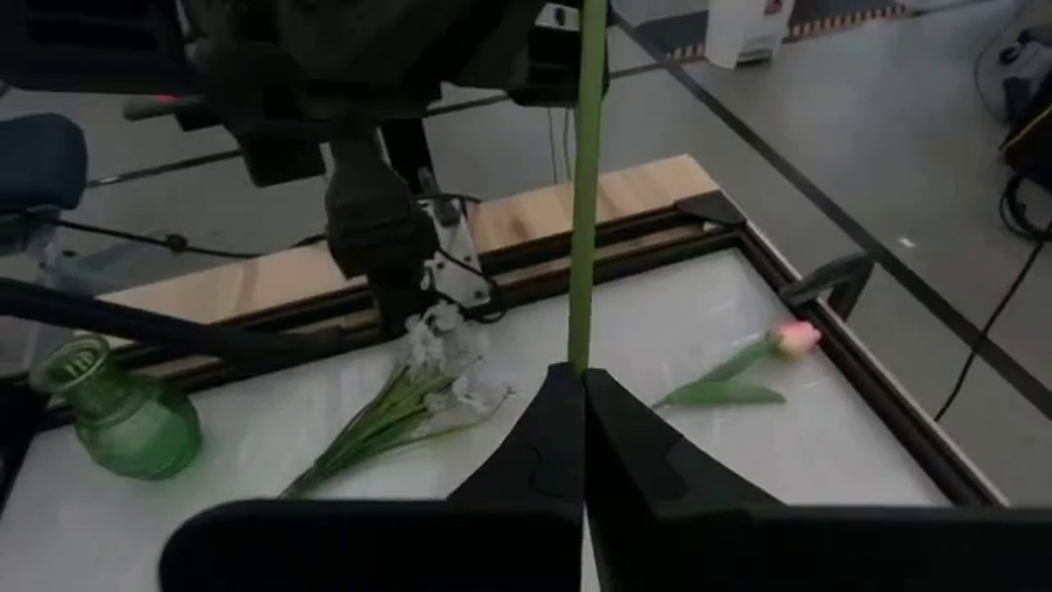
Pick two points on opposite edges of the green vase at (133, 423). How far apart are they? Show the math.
True size ≈ 13.1 cm
Edge pixels: (43, 362), (188, 461)
Size in the image = √((188 − 43)² + (461 − 362)²) = 176 px
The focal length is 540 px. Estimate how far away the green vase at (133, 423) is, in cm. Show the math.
Depth = focal length × true size / size in the image = 540 × 13.1 / 176 = 40.2 cm
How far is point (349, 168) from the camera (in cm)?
42.9
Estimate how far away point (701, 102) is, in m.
2.499
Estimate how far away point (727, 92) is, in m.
2.542
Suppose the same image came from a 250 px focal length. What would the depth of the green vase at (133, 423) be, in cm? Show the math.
Depth = focal length × true size / size in the image = 250 × 13.1 / 176 = 18.6 cm
